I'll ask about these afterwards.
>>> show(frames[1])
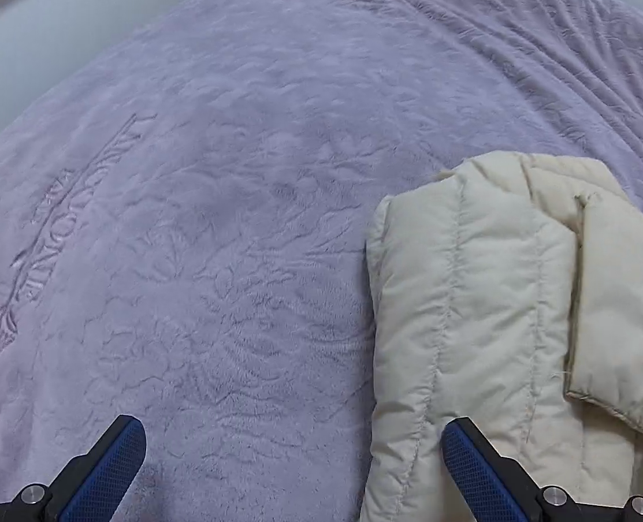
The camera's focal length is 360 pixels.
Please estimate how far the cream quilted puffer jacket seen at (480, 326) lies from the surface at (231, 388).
11 cm
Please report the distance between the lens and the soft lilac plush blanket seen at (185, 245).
19 cm
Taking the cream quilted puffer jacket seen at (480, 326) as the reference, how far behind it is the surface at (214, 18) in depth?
34 cm
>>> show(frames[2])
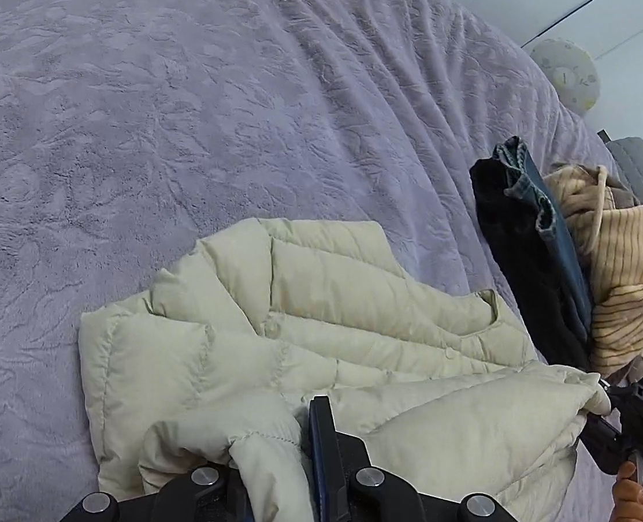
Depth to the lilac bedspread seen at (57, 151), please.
17 cm
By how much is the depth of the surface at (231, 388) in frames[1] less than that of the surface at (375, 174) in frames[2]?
19 cm
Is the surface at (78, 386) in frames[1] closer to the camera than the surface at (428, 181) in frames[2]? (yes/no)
yes
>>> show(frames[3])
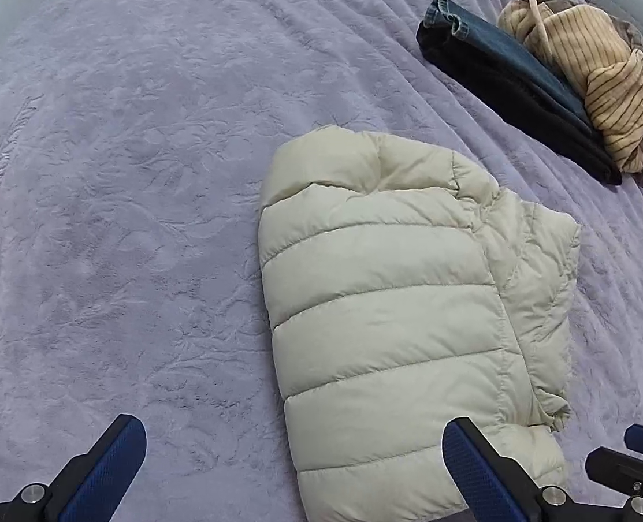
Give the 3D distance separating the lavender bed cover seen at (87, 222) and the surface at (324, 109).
29 cm
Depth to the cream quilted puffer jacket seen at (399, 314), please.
19 cm
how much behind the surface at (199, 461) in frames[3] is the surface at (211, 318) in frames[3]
5 cm
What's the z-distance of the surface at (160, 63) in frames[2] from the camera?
25 cm
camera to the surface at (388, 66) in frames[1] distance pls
34 cm
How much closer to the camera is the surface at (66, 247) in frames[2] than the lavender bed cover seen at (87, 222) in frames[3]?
12 cm
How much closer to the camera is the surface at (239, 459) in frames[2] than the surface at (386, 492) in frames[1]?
3 cm
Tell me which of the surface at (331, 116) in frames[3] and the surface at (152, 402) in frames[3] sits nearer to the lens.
the surface at (152, 402) in frames[3]
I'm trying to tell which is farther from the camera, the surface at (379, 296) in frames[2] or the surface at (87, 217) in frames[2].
the surface at (379, 296) in frames[2]
